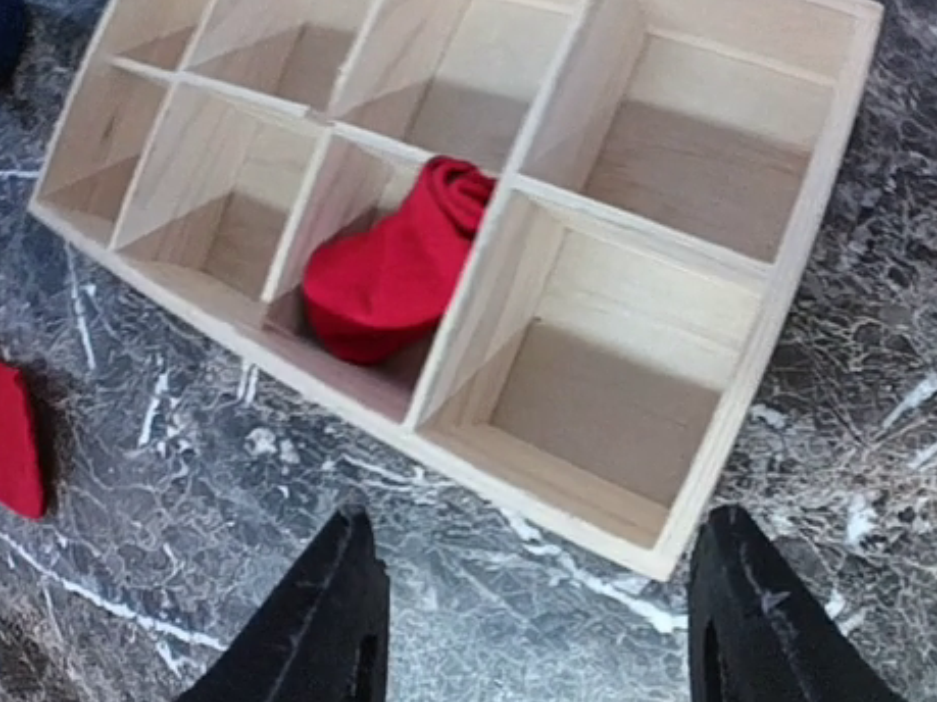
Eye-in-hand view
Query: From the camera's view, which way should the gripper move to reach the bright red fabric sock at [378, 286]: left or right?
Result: Left.
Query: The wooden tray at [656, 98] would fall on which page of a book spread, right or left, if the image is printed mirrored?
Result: Left.
